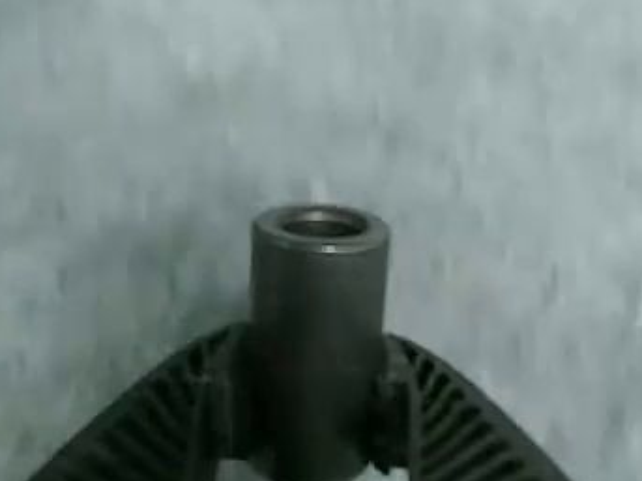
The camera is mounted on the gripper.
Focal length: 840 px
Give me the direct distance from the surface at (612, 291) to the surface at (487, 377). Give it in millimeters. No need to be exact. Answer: That's roughly 43 mm.
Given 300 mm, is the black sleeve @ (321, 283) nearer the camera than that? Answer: Yes.
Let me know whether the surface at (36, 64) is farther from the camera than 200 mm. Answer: Yes.
